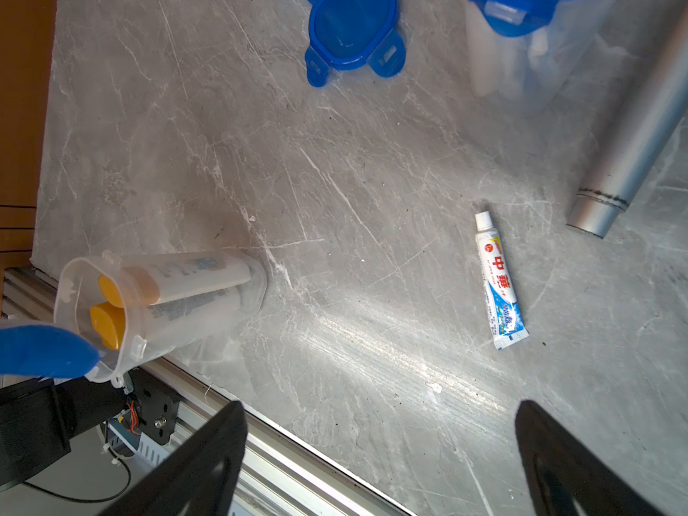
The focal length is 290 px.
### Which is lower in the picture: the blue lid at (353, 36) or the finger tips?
the finger tips

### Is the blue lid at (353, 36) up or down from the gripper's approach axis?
up

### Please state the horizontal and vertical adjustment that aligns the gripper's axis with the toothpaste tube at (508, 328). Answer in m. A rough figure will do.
right 0.10 m; down 0.07 m

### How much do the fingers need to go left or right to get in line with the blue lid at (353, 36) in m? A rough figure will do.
left 0.03 m

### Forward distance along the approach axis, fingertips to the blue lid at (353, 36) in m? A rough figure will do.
~0.25 m

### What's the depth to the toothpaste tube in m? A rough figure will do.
~0.23 m

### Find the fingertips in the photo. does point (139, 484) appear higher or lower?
lower

